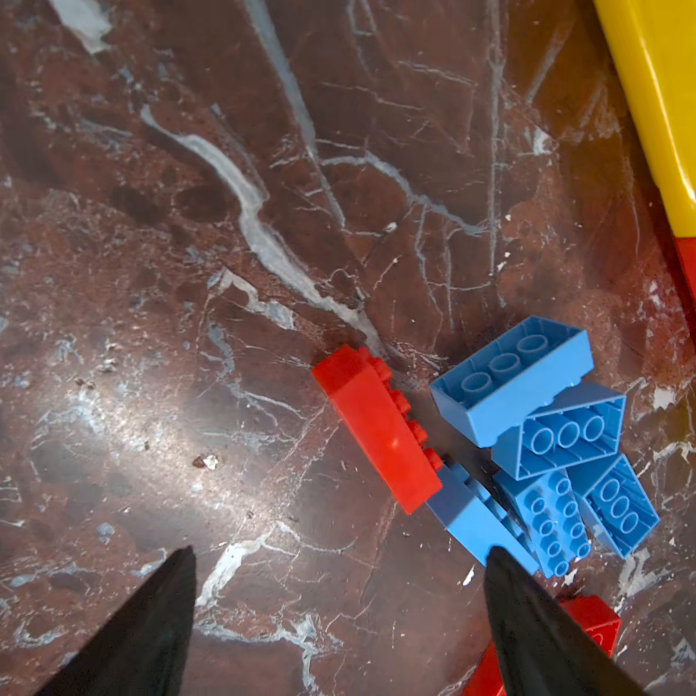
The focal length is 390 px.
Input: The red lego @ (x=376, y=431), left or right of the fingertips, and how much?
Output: 1.6cm to the right
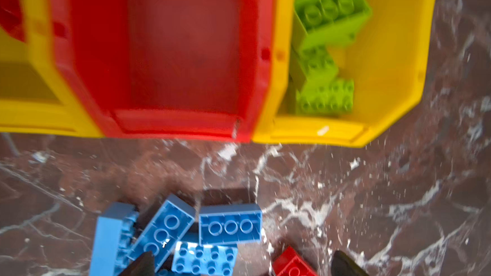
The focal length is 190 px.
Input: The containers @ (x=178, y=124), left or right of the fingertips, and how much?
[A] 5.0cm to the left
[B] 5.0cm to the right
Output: A
